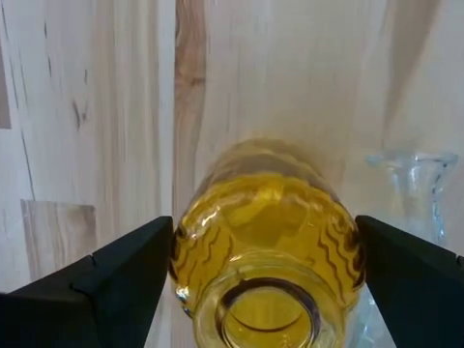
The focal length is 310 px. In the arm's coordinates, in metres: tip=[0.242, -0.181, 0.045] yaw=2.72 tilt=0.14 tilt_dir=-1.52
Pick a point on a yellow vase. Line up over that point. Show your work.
Yellow vase: at (260, 242)
Going straight down, the gripper lands at: (267, 231)
Gap right in the image ~ -0.002 m
Gap up in the image ~ 0.005 m, after correcting for the viewing angle (in raw pixels, the point is below the landing spot)
Image right, in the arm's axes = (cos(yaw), sin(yaw)) = (cos(2.72), sin(2.72)) = (-0.912, 0.409)
Image up, in the arm's axes = (-sin(yaw), cos(yaw)) = (-0.409, -0.912)
Move = gap right * image right + gap up * image up = -0.002 * (-0.912, 0.409) + 0.005 * (-0.409, -0.912) = (0.000, -0.005) m
Goal = tip + move = (0.242, -0.181) + (0.000, -0.005) = (0.242, -0.186) m
Length of the move = sqrt(0.000**2 + (-0.005)**2) = 0.005 m
Lined up already (within 0.02 m)? 0.005 < 0.02, so yes
